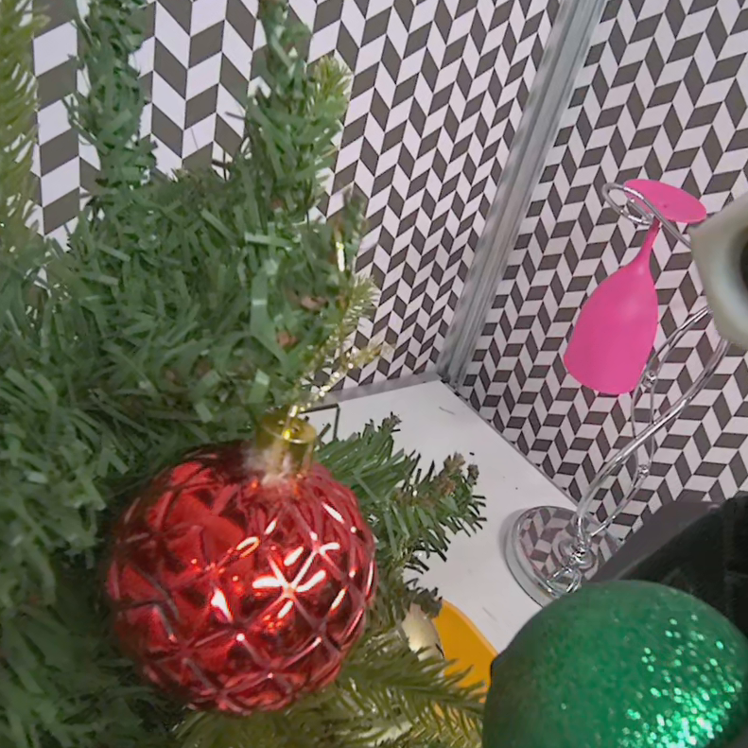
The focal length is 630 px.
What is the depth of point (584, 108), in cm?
69.3
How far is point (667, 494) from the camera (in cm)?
71.9
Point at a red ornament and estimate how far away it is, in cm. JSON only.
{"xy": [240, 585], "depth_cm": 11.3}
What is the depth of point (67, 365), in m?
0.129
